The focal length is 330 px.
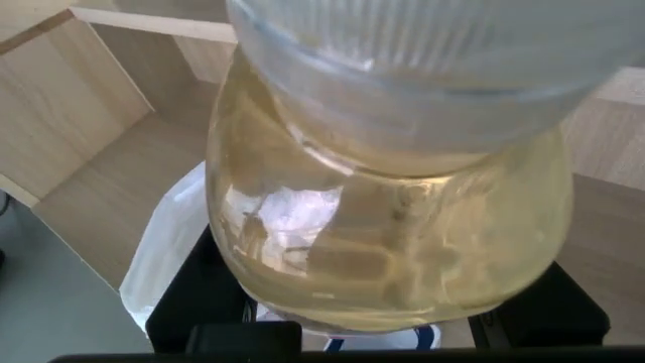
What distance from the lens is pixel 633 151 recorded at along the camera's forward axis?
1.230 ft

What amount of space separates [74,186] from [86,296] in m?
0.839

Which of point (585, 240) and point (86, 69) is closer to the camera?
point (585, 240)

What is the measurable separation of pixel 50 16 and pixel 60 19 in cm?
1.9

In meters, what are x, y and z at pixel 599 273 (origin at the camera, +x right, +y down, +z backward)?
(0.314, 0.108, -0.369)

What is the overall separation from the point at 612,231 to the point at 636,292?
7.6cm

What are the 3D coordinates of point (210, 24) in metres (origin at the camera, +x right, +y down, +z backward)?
(-0.140, -0.193, -0.410)

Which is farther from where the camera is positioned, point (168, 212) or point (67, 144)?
point (67, 144)

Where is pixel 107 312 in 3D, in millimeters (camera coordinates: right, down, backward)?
(-819, 510, -1240)

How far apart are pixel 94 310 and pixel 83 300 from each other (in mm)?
78

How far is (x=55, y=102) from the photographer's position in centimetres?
65.9

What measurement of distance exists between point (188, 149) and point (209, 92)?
220 mm

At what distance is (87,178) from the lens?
716 millimetres

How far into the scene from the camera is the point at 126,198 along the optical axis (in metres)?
0.644

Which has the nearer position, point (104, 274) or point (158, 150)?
point (104, 274)

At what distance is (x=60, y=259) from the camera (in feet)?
4.745

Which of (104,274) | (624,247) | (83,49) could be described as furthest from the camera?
(83,49)

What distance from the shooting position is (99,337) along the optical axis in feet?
3.873

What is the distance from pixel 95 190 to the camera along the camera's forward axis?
0.684 m

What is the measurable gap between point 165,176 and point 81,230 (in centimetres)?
17.6

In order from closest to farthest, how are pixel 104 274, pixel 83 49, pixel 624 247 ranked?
pixel 624 247 < pixel 104 274 < pixel 83 49

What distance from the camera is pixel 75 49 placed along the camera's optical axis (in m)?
0.655

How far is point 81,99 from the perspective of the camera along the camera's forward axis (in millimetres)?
690
